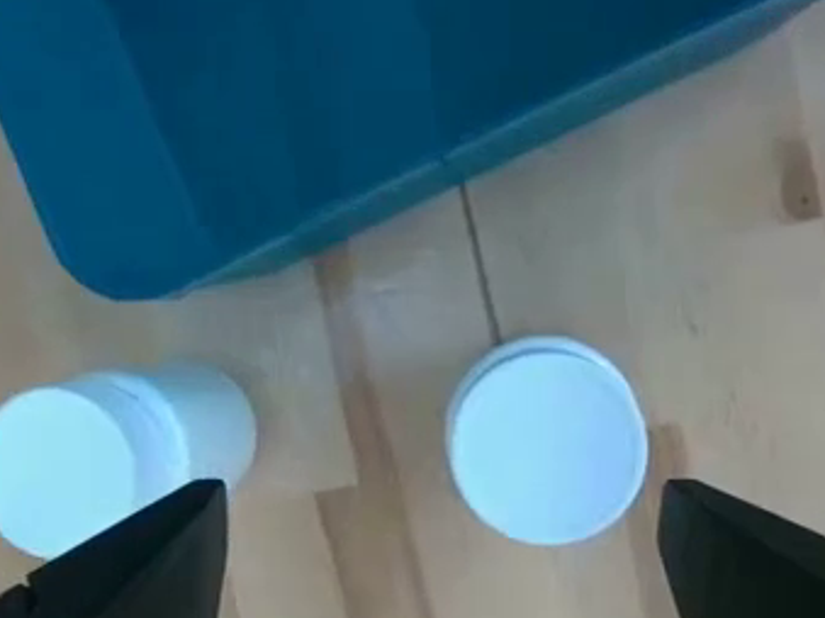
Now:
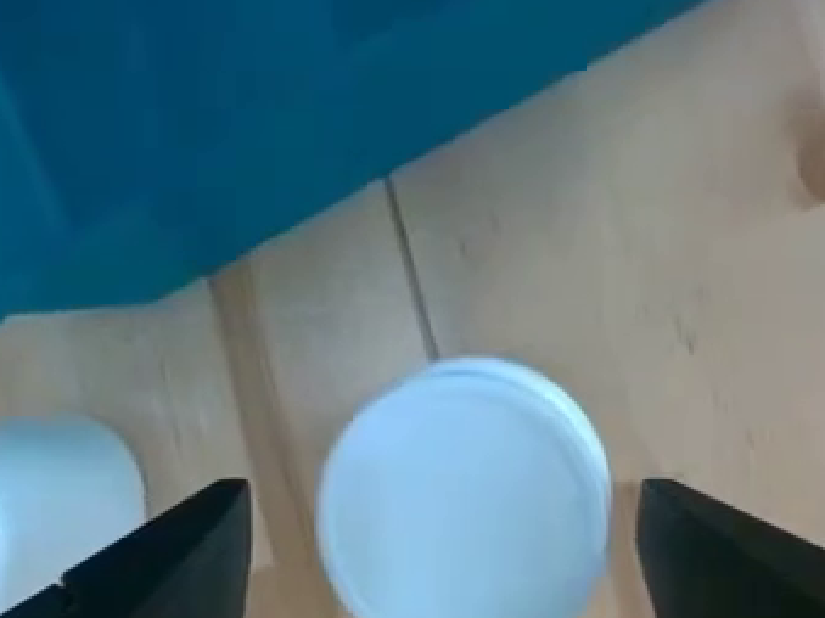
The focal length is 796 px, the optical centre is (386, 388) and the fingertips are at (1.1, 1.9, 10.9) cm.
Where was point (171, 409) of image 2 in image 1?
[278, 361]
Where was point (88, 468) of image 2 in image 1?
[220, 407]
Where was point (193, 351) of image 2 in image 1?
[298, 315]
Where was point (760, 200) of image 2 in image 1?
[749, 217]
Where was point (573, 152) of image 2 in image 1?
[610, 171]
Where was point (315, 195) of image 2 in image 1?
[413, 200]
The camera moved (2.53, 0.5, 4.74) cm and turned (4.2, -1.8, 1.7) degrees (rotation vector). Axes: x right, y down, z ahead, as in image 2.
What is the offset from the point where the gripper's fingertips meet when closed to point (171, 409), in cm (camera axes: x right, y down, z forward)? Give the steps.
Same point in image 1: (278, 361)
Lens distortion: small
Without the rotation = (278, 361) rotated by (-4.2, 1.8, -1.7) degrees = (303, 422)
Disparity in x = 303 - 171 = 132 px
Pixels from centre = 303 - 386 = -83 px
Depth = (focal length * move right - pixels from centre * move ahead) / disparity = (796 * 2.53 - (-83) * 4.74) / 132 = (2013.88 - (-393.42)) / 132 = 2407.3 / 132 = 18.2 cm
Right of the camera = (x - centre x) * depth / focal length = (171 - 386) * 18.2 / 796 = -4.9 cm
Down from the camera = (y - centre y) * depth / focal length = (409 - 388) * 18.2 / 796 = 0.5 cm
From the fingertips = (right, down, depth) - fingertips = (-4.9, 0.5, 18.2) - (1.1, 1.9, 10.9) = (-6.0, -1.4, 7.3) cm
Between the fingers? no
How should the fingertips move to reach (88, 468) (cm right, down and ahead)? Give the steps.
Same point in image 1: (220, 407)
Lens distortion: small
Without the rotation = (220, 407) rotated by (-4.2, 1.8, -1.7) degrees = (247, 470)
Disparity in x = 247 - 88 = 159 px
Pixels from centre = 247 - 386 = -139 px
Depth = (focal length * move right - pixels from centre * move ahead) / disparity = (796 * 2.53 - (-139) * 4.74) / 159 = (2013.88 - (-658.86)) / 159 = 2672.74 / 159 = 16.8 cm
Right of the camera = (x - centre x) * depth / focal length = (88 - 386) * 16.8 / 796 = -6.3 cm
Down from the camera = (y - centre y) * depth / focal length = (468 - 388) * 16.8 / 796 = 1.7 cm
From the fingertips = (right, down, depth) - fingertips = (-6.3, 1.7, 16.8) - (1.1, 1.9, 10.9) = (-7.4, -0.2, 5.9) cm
Between the fingers? no
